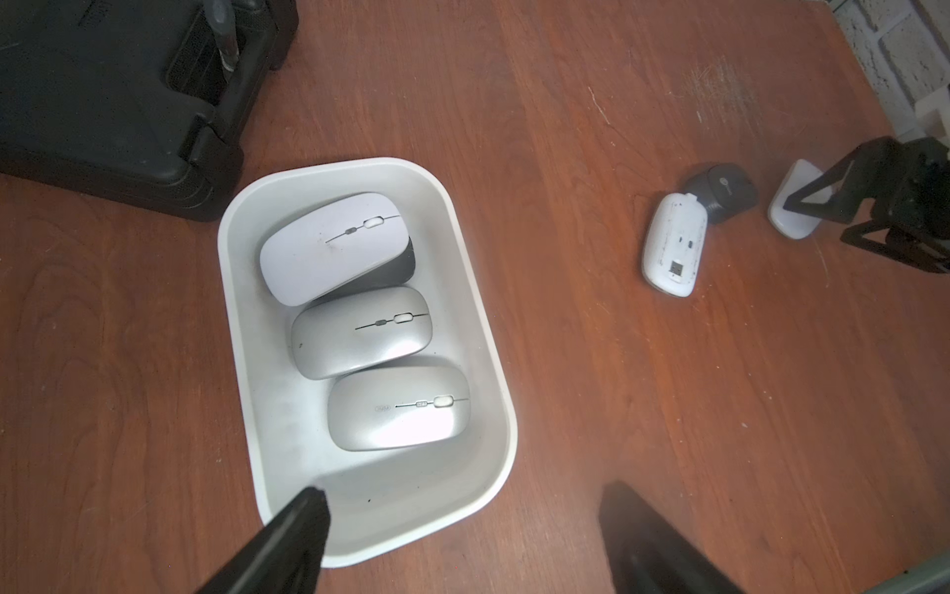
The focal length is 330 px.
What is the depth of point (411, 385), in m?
0.26
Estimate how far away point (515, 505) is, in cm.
27.8
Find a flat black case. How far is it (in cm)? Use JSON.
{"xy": [103, 93], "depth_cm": 23.2}
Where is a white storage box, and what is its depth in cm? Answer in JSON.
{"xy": [233, 288], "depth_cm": 21.4}
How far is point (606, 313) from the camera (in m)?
0.34
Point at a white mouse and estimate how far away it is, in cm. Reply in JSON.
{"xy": [795, 225], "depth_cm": 39.3}
